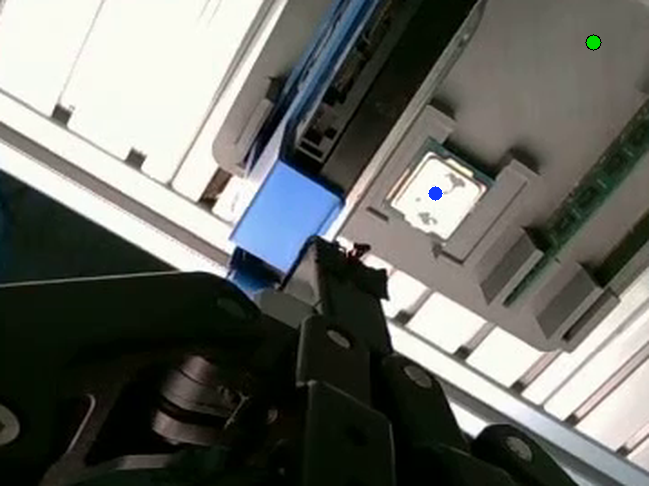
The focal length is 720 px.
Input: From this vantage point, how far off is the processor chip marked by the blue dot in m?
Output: 0.321
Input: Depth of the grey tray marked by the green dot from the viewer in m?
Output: 0.297
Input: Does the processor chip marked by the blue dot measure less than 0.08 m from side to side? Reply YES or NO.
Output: YES.
